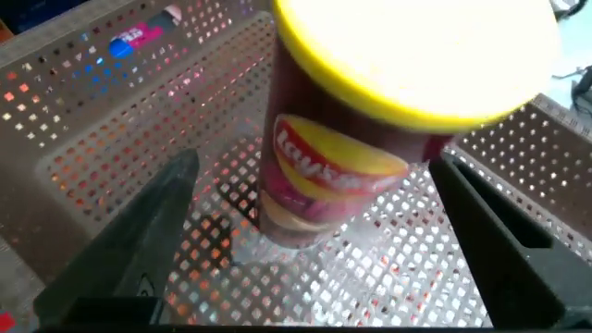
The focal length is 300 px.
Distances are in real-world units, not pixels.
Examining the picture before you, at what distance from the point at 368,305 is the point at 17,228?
0.810 ft

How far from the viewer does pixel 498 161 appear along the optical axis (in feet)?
0.99

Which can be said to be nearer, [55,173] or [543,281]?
[543,281]

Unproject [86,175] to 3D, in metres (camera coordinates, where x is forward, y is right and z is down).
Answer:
(0.250, -0.169, 0.008)

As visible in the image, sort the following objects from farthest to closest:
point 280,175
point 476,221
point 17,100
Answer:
point 17,100 → point 280,175 → point 476,221

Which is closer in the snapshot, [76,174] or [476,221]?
[476,221]

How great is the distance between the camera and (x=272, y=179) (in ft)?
0.45

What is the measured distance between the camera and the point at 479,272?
0.09m

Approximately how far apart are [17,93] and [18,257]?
12.9 centimetres

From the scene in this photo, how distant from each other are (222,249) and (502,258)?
20.3 centimetres

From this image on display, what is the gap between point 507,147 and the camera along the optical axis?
29.0 centimetres

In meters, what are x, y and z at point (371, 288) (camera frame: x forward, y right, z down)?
(0.252, 0.066, 0.102)

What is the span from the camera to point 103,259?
0.234 feet

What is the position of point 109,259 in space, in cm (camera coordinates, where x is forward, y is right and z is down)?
(7.1, -4.3, 2.2)

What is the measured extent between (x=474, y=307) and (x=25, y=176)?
1.248ft

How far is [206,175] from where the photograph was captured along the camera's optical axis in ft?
0.87

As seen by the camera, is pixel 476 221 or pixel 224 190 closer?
pixel 476 221

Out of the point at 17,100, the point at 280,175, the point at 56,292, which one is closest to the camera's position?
the point at 56,292

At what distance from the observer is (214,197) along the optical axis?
0.849 ft

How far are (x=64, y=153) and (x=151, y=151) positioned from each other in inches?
2.70

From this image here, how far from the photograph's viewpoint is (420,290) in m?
0.26

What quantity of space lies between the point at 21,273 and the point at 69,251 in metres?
0.05

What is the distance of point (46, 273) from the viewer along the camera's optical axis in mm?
167
